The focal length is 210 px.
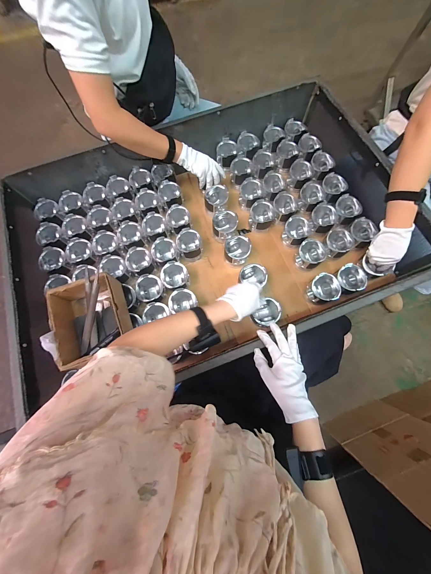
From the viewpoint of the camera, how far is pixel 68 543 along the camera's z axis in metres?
0.114

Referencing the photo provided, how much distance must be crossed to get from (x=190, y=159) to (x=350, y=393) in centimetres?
121.5

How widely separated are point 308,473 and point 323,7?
9.558ft

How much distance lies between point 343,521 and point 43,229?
99.6 cm

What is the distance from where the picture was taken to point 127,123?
0.531m

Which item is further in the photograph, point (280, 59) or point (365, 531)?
point (280, 59)

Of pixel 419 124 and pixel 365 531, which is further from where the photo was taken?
pixel 365 531

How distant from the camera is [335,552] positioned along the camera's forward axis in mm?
229

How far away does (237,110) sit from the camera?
2.286 feet

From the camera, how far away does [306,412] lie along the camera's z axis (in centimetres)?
36.5

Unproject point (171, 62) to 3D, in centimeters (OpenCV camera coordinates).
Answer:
(-12.6, -65.2, 60.6)

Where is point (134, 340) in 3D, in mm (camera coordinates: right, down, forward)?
(-142, 94, 365)

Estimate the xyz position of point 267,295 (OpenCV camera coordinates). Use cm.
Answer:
(17.7, 2.8, 70.3)

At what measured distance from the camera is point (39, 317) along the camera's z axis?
1.831ft

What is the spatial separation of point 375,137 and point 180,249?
72.9 centimetres

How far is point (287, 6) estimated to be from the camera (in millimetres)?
1521

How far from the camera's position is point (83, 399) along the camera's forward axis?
223mm

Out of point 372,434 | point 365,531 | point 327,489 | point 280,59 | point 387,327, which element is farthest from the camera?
point 280,59

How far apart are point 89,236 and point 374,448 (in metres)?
1.244

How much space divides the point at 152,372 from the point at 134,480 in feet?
0.469

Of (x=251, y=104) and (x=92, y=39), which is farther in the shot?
(x=251, y=104)

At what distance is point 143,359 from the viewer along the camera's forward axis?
0.297 metres

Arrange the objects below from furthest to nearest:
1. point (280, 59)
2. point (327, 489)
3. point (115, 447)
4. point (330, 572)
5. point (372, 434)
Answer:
point (280, 59), point (372, 434), point (327, 489), point (330, 572), point (115, 447)
